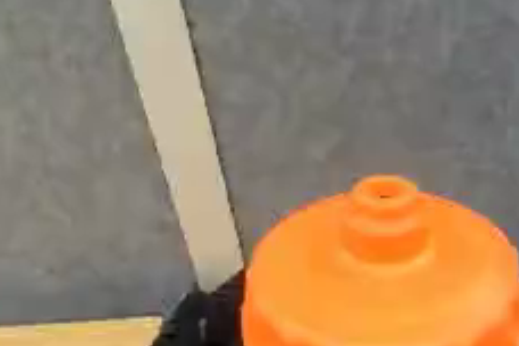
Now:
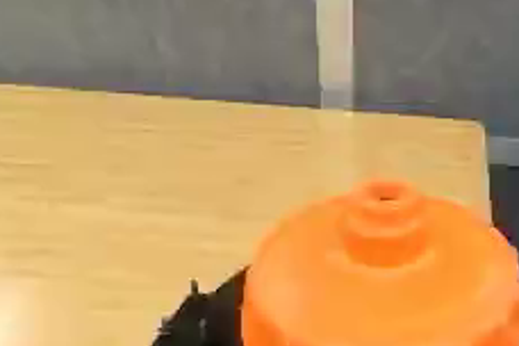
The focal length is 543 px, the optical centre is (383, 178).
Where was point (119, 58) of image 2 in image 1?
out of view
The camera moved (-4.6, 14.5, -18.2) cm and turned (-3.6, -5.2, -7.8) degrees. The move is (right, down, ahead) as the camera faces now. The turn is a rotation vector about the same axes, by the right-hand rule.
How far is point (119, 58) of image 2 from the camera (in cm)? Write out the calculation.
In image 1: out of view, so can't triangulate
Estimated depth ≈ 65.0 cm
